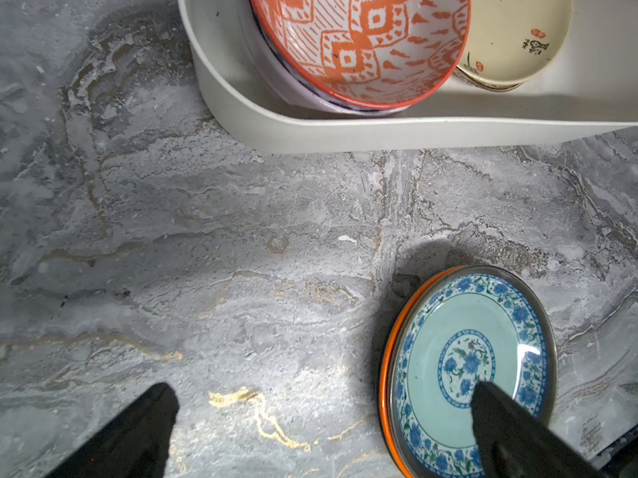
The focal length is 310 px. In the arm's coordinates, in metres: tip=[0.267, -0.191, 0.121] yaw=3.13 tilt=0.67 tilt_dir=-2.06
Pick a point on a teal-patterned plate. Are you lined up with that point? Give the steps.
Teal-patterned plate: at (474, 334)
Going straight down, the gripper lands at: (261, 328)
Error right in the picture ≈ 0.160 m
Error up in the picture ≈ -0.012 m
Picture right, in the arm's axes = (cos(yaw), sin(yaw)) = (cos(3.13), sin(3.13)) = (-1.000, 0.012)
Picture up, in the arm's axes = (-sin(yaw), cos(yaw)) = (-0.012, -1.000)
Move = error right · picture right + error up · picture up = 0.160 · (-1.000, 0.012) + (-0.012) · (-0.012, -1.000) = (-0.160, 0.014) m
Goal = tip + move = (0.267, -0.191) + (-0.160, 0.014) = (0.107, -0.177) m
Distance to move = √((-0.160)² + 0.014²) = 0.161 m
Lined up (within 0.02 m)? 0.161 ≥ 0.02, so no
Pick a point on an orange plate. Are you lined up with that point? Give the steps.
Orange plate: at (408, 306)
Going straight down, the gripper lands at: (261, 328)
Error right in the picture ≈ 0.095 m
Error up in the picture ≈ 0.011 m
Picture right, in the arm's axes = (cos(yaw), sin(yaw)) = (cos(3.13), sin(3.13)) = (-1.000, 0.012)
Picture up, in the arm's axes = (-sin(yaw), cos(yaw)) = (-0.012, -1.000)
Move = error right · picture right + error up · picture up = 0.095 · (-1.000, 0.012) + 0.011 · (-0.012, -1.000) = (-0.095, -0.010) m
Goal = tip + move = (0.267, -0.191) + (-0.095, -0.010) = (0.172, -0.201) m
Distance to move = √((-0.095)² + (-0.010)²) = 0.096 m
Lined up (within 0.02 m)? 0.096 ≥ 0.02, so no
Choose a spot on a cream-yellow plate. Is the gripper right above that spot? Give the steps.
Cream-yellow plate: at (520, 19)
Going straight down, the gripper lands at: (261, 328)
Error right in the picture ≈ 0.218 m
Error up in the picture ≈ 0.239 m
Picture right, in the arm's axes = (cos(yaw), sin(yaw)) = (cos(3.13), sin(3.13)) = (-1.000, 0.012)
Picture up, in the arm's axes = (-sin(yaw), cos(yaw)) = (-0.012, -1.000)
Move = error right · picture right + error up · picture up = 0.218 · (-1.000, 0.012) + 0.239 · (-0.012, -1.000) = (-0.221, -0.236) m
Goal = tip + move = (0.267, -0.191) + (-0.221, -0.236) = (0.046, -0.427) m
Distance to move = √((-0.221)² + (-0.236)²) = 0.323 m
Lined up (within 0.02 m)? 0.323 ≥ 0.02, so no
